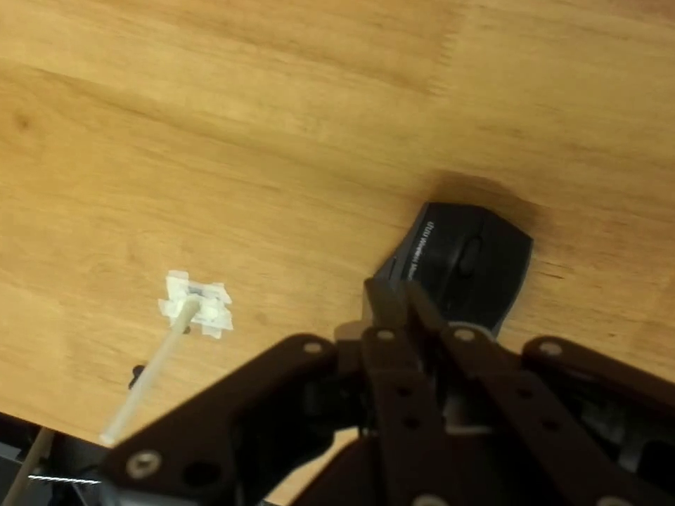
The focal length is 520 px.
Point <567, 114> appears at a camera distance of 22.4cm.
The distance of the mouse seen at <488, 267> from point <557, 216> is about 4.2cm.
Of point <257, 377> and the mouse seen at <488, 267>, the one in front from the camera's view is point <257, 377>.
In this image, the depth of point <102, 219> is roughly 28.9cm.
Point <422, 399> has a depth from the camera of 9.7cm.
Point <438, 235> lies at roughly 23.6cm from the camera.
